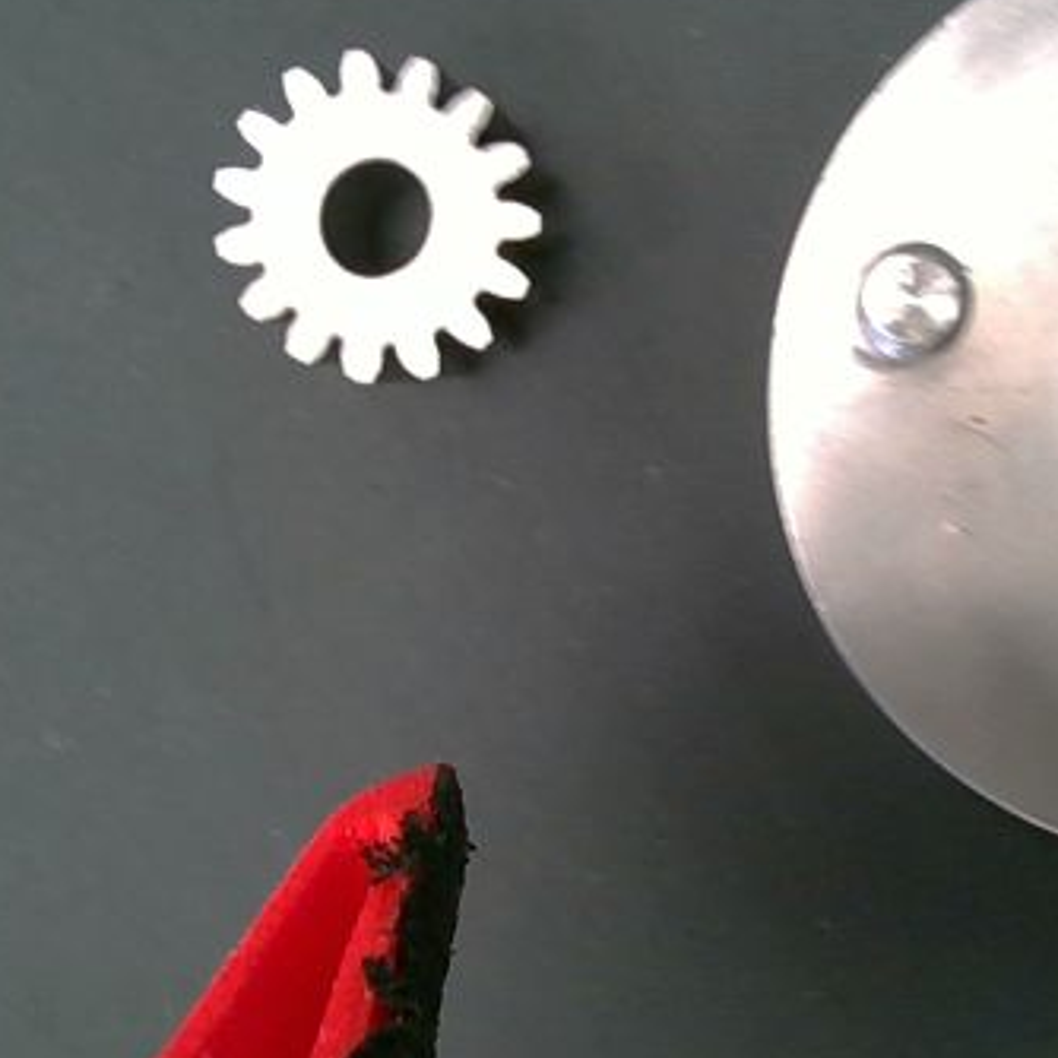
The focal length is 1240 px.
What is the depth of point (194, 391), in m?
0.180
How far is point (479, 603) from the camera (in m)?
0.183
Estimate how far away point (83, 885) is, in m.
0.190
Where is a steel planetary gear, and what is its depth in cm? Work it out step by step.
Pixel: (356, 128)
Edge pixels: (378, 68), (378, 375)
Span in the image = 375 - 68 = 307 px
Physical span ~ 3.9 cm
Depth = focal length * physical span / span in the image = 1240 * 3.9 / 307 = 15.8 cm
